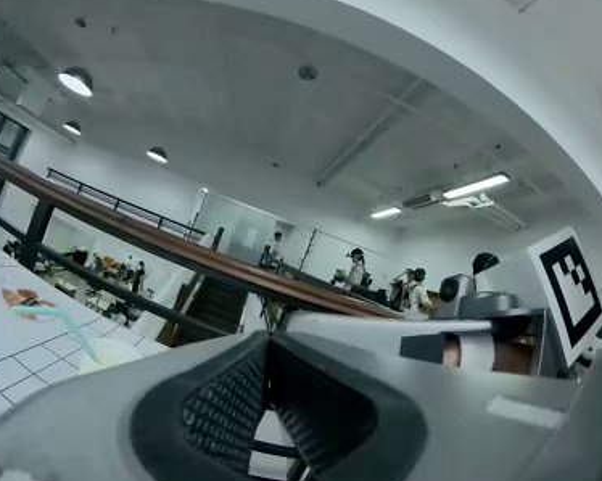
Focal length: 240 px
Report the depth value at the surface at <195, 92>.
3.80 metres
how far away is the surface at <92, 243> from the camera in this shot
6.25 metres
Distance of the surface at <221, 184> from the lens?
5.20 metres
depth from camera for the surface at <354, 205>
5.79 metres
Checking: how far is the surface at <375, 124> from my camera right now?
3.44 metres
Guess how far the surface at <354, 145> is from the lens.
4.15 metres
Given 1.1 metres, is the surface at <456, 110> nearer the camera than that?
no
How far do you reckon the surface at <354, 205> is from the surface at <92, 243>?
8.15 metres
